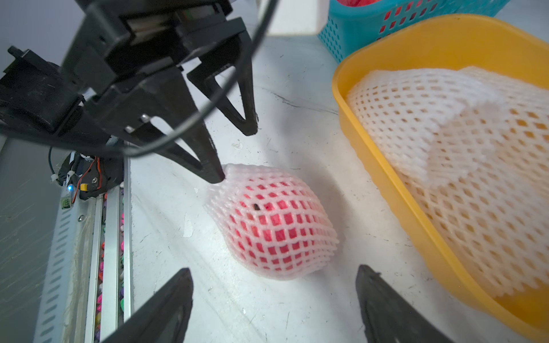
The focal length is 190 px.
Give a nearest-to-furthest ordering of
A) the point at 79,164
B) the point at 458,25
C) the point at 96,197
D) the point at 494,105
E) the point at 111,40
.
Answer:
the point at 111,40
the point at 494,105
the point at 458,25
the point at 96,197
the point at 79,164

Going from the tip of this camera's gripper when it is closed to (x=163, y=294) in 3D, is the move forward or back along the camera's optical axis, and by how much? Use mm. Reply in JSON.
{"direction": "back", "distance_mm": 20}

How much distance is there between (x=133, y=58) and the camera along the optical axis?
97 millimetres

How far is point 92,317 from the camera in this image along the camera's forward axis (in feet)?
0.740

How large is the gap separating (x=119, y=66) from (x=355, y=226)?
0.212 meters

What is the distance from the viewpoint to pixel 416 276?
164 millimetres

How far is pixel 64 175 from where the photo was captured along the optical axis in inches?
13.95

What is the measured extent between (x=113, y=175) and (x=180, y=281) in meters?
0.310

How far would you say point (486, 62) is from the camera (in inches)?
7.51

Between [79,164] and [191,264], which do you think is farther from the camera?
[79,164]

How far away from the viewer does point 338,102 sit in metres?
0.184

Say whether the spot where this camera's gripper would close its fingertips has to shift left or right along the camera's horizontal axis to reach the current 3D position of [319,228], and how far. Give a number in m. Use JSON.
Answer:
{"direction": "right", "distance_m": 0.036}

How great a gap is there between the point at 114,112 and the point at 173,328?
10.4cm

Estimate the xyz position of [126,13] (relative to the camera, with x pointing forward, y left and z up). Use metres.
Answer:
(0.084, 0.064, 0.063)

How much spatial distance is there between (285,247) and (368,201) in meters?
0.116

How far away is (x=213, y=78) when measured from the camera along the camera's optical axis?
0.180 meters

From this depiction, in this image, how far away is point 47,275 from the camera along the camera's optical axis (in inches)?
10.38

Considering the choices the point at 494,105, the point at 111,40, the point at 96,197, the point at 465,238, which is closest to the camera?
the point at 111,40

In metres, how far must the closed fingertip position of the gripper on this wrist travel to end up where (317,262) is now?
0.071

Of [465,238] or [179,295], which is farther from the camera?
[465,238]

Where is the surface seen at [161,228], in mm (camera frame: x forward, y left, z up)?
(250, 143, -74)

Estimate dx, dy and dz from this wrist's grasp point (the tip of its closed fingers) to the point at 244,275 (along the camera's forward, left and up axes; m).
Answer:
(0.104, 0.028, -0.054)

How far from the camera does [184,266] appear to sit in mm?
221

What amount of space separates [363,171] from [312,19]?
17.2 centimetres

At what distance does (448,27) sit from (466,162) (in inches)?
6.07

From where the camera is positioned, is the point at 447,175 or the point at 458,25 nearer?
the point at 447,175

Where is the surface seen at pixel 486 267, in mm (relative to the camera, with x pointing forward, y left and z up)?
(128, -144, -63)
